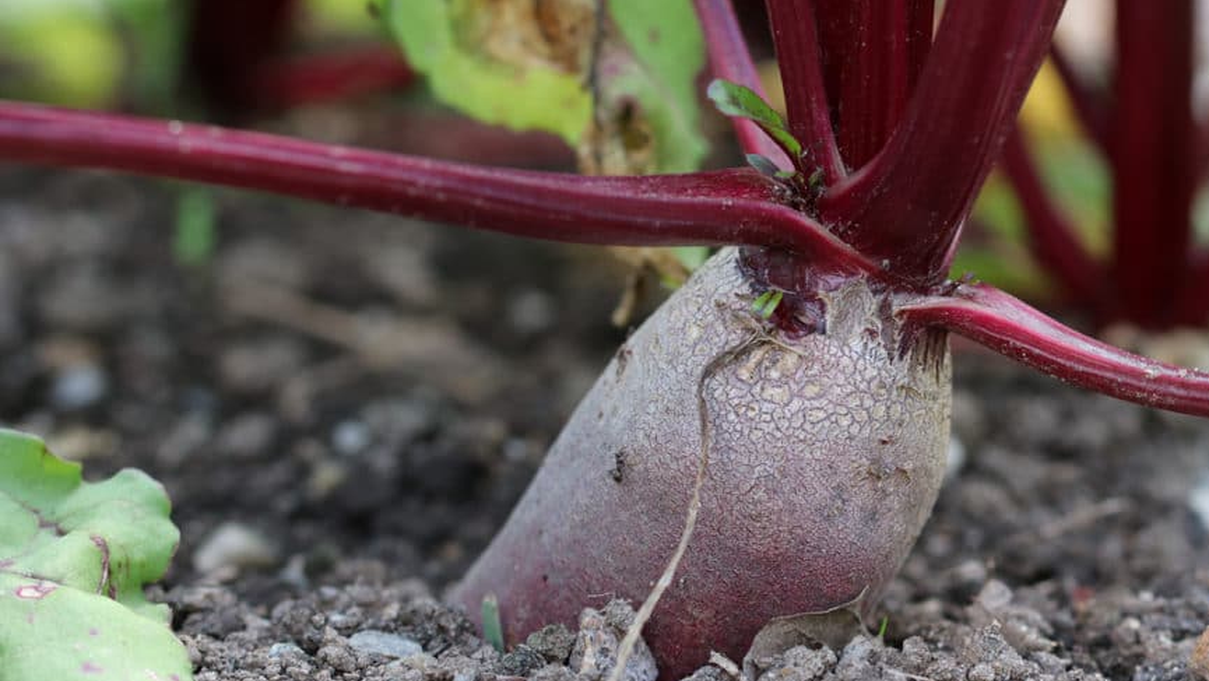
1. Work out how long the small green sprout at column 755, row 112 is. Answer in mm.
17 mm
